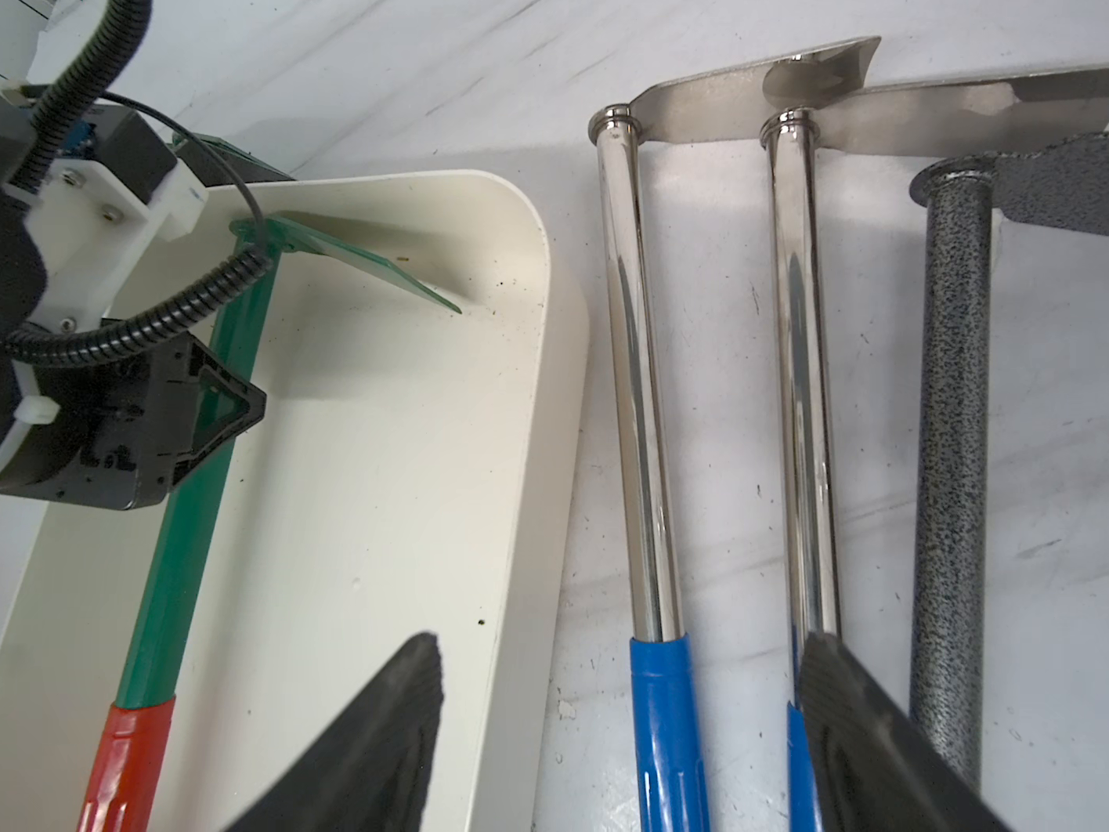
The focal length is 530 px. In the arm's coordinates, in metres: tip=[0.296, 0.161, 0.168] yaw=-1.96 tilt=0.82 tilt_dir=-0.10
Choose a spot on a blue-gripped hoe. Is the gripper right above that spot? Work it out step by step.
Blue-gripped hoe: at (662, 723)
Going straight down, the gripper lands at: (724, 593)
Gap right in the image ≈ -0.024 m
Gap up in the image ≈ -0.044 m
Image right, in the arm's axes = (cos(yaw), sin(yaw)) = (cos(-1.96), sin(-1.96)) = (-0.379, -0.925)
Image up, in the arm's axes = (-sin(yaw), cos(yaw)) = (0.925, -0.379)
Move = gap right · image right + gap up · image up = -0.024 · (-0.379, -0.925) + (-0.044) · (0.925, -0.379) = (-0.032, 0.039) m
Goal = tip + move = (0.296, 0.161) + (-0.032, 0.039) = (0.264, 0.200) m
Length of the move = √((-0.032)² + 0.039²) = 0.050 m
Lined up (within 0.02 m)? 0.050 ≥ 0.02, so no
